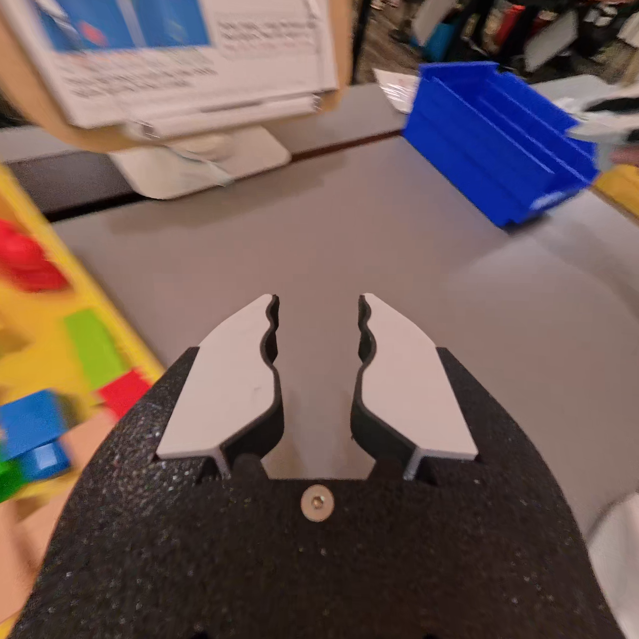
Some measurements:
(1) How far are point 38,150 and point 151,202 from each other, in m? Round it. Just the number.
Solution: 0.16
(2) Of point 38,150 and point 386,23, which sits deeper in the scene?
Solution: point 386,23
(3) What distance is point 94,172 from the camera at, in m? Round it. Just the number.
Solution: 0.34
